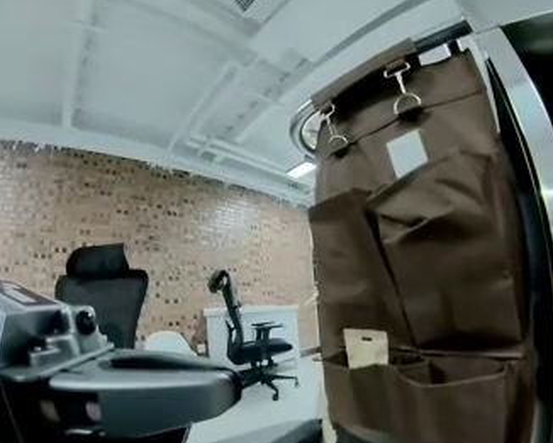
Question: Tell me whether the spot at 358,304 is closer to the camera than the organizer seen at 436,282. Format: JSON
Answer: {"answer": false}

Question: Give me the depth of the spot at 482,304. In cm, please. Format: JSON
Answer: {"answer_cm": 16.5}

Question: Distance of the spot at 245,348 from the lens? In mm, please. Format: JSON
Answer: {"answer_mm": 2004}

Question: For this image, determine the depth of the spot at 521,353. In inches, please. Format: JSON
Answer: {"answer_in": 5.3}

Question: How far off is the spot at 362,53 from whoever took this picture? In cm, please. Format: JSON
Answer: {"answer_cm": 182.8}

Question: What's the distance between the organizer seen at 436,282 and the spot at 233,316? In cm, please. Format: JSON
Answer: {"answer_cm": 204.0}

